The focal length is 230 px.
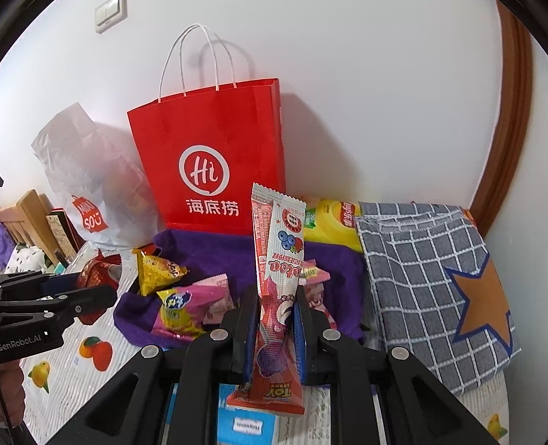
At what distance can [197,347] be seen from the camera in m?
0.067

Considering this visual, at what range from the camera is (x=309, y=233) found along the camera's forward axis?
14.41 inches

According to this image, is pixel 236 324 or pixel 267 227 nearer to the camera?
pixel 236 324

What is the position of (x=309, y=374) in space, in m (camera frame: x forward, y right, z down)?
(0.061, 0.012, 0.049)

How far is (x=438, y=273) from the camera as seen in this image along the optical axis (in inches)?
11.21

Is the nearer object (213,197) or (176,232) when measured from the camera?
(213,197)

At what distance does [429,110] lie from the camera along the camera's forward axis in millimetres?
296

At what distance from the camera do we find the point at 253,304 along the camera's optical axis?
96 mm

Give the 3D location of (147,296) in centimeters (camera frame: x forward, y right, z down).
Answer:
(30.2, -20.0, 11.5)

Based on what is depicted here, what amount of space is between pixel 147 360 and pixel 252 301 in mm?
53

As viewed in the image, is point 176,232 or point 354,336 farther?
point 176,232

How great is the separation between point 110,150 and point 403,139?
53.4cm

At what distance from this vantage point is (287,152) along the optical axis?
1.300 ft

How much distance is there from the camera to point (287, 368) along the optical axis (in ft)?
0.295

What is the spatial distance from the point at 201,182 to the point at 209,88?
16.4 centimetres

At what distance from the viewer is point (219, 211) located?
0.355 meters

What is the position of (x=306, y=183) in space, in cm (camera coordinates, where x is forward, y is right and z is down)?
(42.8, 6.3, -7.5)

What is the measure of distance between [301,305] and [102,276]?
0.148 meters

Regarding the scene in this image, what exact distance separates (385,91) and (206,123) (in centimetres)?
29.0

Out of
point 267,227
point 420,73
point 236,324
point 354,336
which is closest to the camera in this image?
point 236,324

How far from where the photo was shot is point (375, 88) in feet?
0.977

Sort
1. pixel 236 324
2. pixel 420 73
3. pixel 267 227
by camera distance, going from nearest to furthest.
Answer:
pixel 236 324
pixel 267 227
pixel 420 73

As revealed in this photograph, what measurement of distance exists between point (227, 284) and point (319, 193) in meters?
0.245
